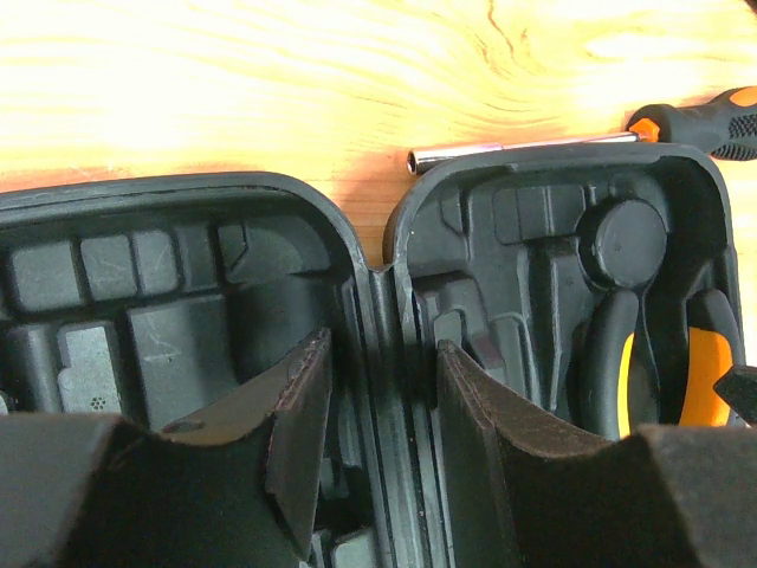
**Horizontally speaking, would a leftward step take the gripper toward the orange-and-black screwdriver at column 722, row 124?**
No.

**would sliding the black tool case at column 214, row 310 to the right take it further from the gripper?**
No.

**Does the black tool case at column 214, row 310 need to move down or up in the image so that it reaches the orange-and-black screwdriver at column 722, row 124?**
Up.

